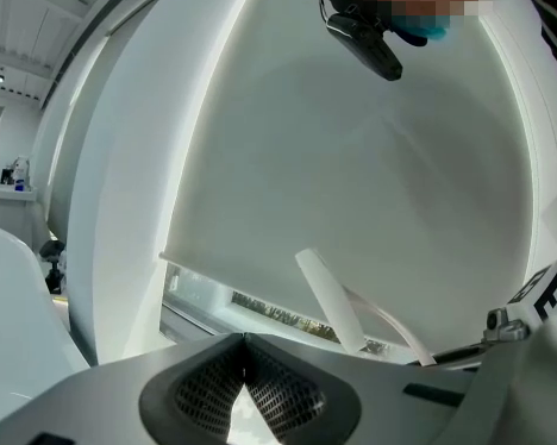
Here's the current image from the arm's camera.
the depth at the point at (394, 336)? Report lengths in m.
0.250 m.
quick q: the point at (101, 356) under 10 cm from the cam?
No.
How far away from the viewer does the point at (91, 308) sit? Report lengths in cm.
22.1 cm.
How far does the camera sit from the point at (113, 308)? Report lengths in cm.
26.6 cm.
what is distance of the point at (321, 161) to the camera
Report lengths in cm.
32.2 cm.
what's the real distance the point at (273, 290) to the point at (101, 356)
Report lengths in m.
0.441 m.
